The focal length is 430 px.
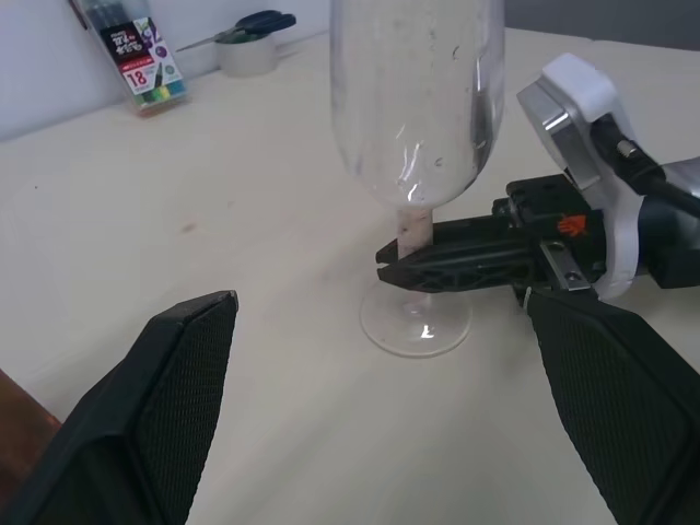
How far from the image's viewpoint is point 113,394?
0.201 feet

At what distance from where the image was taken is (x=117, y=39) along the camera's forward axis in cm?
50.2

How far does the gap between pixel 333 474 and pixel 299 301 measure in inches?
4.49

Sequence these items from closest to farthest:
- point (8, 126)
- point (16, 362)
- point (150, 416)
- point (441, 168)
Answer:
point (150, 416)
point (441, 168)
point (16, 362)
point (8, 126)

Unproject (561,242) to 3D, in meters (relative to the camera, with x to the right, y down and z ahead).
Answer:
(0.094, -0.010, 0.193)

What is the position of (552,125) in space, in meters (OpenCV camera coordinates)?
(0.074, -0.051, 0.159)

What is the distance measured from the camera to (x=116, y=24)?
1.645 feet

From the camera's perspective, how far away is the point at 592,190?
0.583ft

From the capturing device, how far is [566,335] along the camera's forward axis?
3.35 inches

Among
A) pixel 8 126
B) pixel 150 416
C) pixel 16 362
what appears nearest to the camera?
pixel 150 416

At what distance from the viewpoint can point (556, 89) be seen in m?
0.162

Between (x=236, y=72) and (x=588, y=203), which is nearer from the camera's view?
(x=588, y=203)

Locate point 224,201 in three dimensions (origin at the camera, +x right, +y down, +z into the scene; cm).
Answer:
(-11.1, -5.5, 37.9)

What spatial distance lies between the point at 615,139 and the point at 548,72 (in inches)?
1.62

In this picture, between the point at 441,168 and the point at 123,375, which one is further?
the point at 441,168

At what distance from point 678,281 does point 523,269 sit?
6.2cm

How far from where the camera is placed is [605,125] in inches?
5.92

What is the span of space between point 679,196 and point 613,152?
0.080 ft

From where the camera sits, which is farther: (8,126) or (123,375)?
(8,126)

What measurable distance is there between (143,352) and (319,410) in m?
0.169

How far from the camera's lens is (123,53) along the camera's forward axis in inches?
19.89

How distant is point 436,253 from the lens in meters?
0.219
